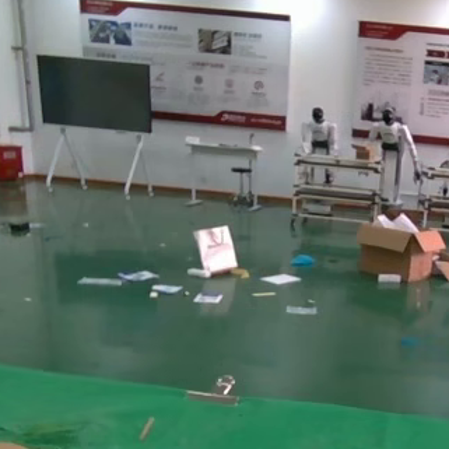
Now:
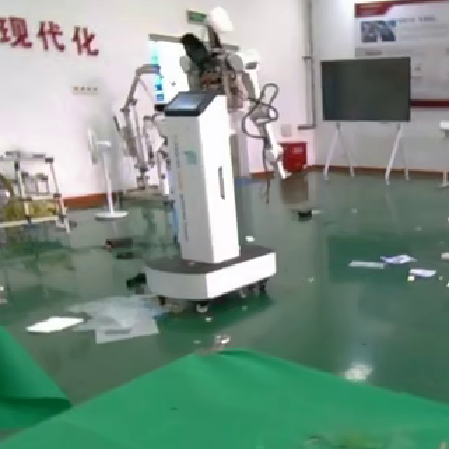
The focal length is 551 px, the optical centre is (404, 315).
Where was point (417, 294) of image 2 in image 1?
[161, 311]
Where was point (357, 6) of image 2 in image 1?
[82, 0]
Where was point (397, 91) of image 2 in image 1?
[136, 100]
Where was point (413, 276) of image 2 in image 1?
[155, 292]
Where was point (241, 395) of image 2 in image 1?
out of view
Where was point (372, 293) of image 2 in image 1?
[107, 311]
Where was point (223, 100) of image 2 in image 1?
out of view
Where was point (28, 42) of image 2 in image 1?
out of view
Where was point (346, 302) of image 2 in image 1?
[73, 323]
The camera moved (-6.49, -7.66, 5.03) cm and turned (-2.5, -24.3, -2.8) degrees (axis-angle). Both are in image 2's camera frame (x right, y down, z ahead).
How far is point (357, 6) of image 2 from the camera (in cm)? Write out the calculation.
In image 1: (82, 0)
Lens distortion: too large to triangulate
Depth by eye ≈ 785.2 cm
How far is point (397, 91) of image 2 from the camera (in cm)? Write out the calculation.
In image 1: (136, 100)
Lens distortion: small
Without the rotation = (136, 100) rotated by (2.5, 24.3, 2.8) degrees = (396, 88)
Shift in y = 88 − 91 = -3 px, too small to triangulate
Depth by eye ≈ 755.1 cm
